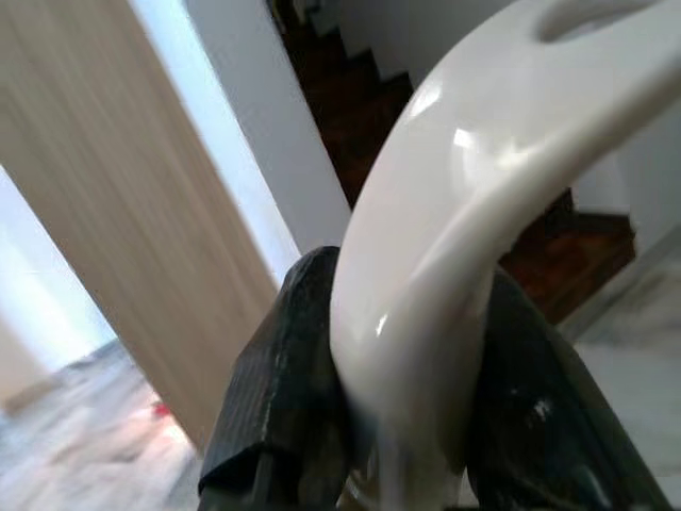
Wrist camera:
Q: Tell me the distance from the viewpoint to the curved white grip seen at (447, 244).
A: About 8.2 centimetres.
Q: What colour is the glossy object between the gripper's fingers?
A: The glossy object is white.
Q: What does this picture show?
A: A gripper with black fingers holds a glossy white curved object indoors, with a wood-grain panel, a pale floor and a dark staircase in the blurry background.
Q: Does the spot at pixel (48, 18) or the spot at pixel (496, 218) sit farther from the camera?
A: The spot at pixel (48, 18).
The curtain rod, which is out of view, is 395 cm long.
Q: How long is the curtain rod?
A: 395 cm
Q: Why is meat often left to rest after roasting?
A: Resting helps the meat keep its juices when it is cut.
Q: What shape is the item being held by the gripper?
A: Curved and smooth
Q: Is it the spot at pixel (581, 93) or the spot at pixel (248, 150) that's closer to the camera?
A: The spot at pixel (581, 93).
